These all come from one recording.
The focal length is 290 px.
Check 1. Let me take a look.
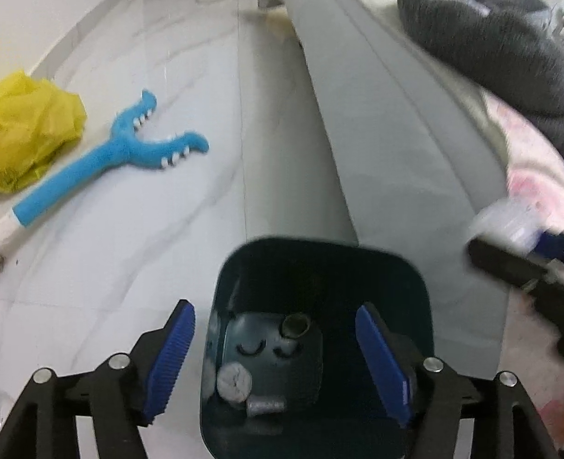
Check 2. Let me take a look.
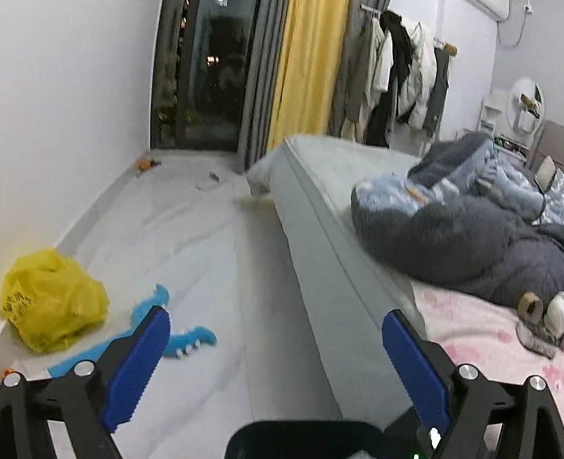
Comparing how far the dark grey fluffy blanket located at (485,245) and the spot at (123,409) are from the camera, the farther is the dark grey fluffy blanket located at (485,245).
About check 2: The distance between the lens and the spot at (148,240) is 1.108 m.
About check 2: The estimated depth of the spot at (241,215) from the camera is 1.424 m.
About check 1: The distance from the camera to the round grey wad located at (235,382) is 0.402 m.
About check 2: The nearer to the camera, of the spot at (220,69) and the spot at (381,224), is the spot at (381,224).
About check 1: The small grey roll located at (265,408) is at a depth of 0.405 m.
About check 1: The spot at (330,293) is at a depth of 0.396 m.
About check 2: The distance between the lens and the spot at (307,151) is 0.970 m.
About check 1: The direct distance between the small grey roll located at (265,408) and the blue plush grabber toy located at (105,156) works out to 0.588 m.
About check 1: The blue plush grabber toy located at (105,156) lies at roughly 0.519 m from the camera.
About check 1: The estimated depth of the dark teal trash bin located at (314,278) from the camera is 0.346 m.
